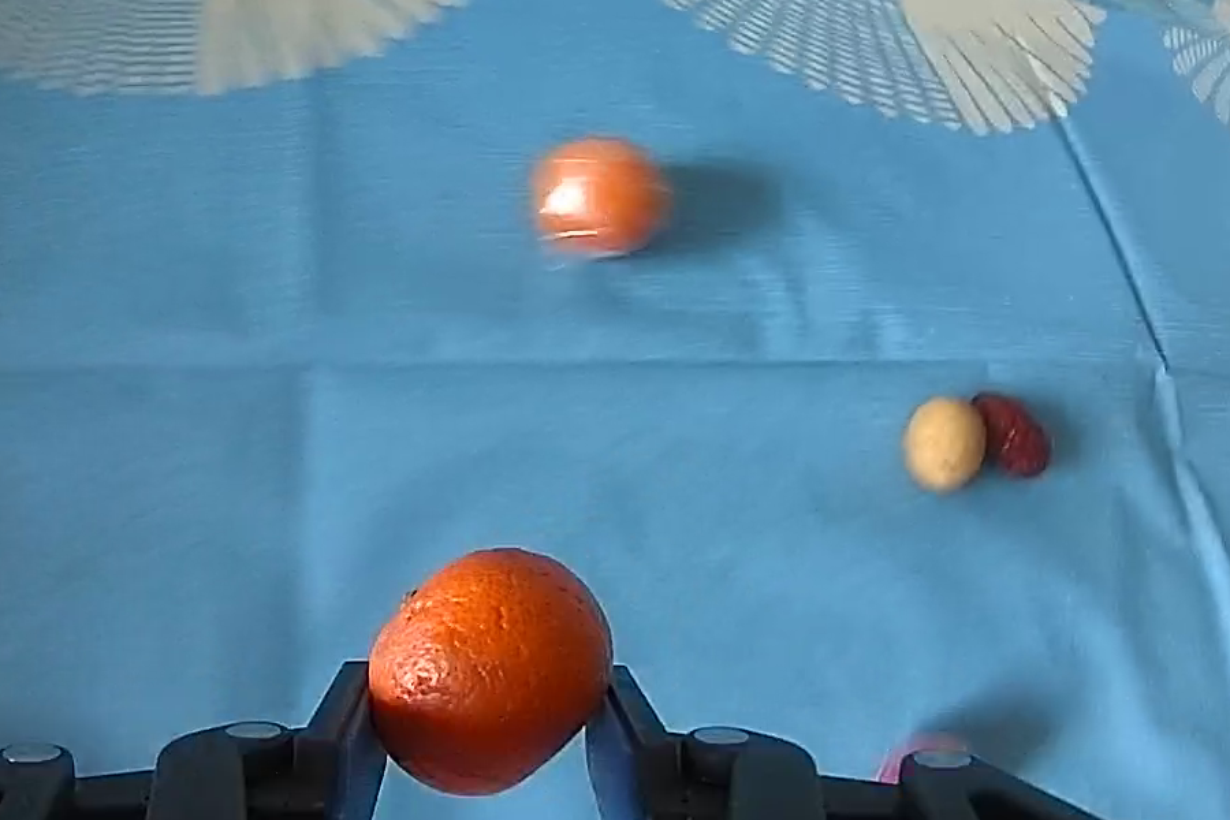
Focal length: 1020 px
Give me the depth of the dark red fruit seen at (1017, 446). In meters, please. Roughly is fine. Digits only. 0.29
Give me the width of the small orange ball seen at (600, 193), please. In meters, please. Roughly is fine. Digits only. 0.04
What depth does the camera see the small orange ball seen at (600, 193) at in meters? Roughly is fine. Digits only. 0.30
